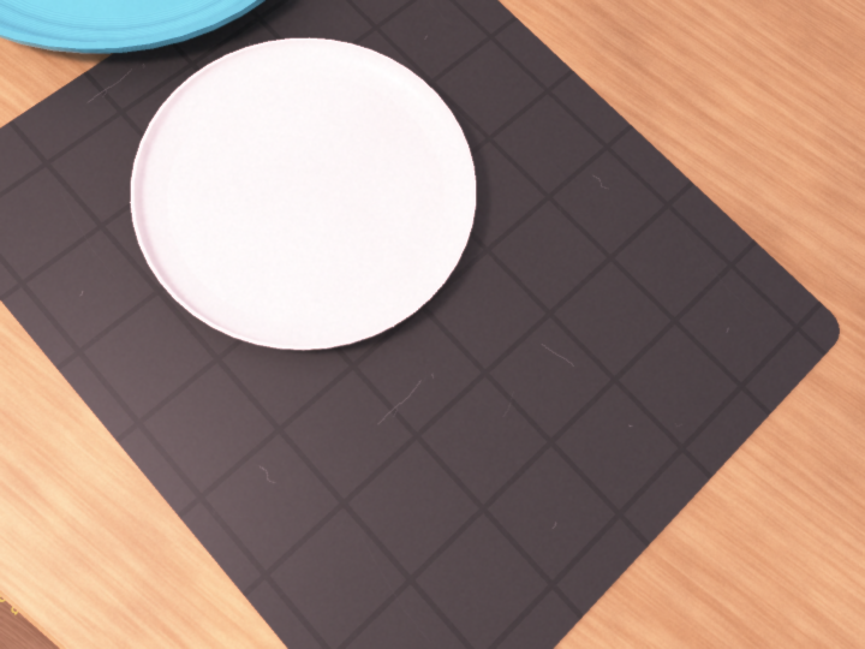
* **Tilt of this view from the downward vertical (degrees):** 17
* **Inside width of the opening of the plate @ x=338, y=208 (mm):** 132
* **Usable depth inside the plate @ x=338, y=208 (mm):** 8
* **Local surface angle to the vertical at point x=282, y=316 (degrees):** 89
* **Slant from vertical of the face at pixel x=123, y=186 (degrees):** 90
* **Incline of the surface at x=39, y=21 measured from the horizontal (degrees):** 17
